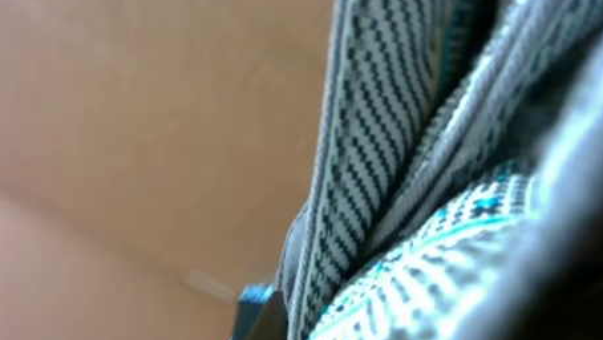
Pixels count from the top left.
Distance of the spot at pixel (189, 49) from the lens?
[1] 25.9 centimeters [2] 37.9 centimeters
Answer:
[2]
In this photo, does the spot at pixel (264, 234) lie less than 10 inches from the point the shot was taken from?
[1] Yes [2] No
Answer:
[2]
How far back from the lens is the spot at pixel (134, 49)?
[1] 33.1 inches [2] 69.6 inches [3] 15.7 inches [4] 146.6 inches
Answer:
[3]
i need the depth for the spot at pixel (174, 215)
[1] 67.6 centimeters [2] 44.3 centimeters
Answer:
[1]
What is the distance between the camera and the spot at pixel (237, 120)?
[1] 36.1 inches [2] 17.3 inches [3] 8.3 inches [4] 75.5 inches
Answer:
[2]
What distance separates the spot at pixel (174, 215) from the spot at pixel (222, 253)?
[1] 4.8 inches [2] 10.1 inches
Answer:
[1]
